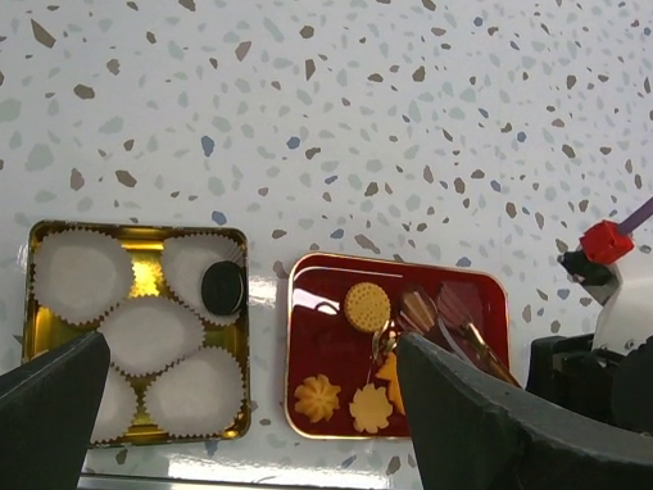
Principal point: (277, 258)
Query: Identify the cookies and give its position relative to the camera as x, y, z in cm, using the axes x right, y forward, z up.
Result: (8.8, 48.4, -4.8)
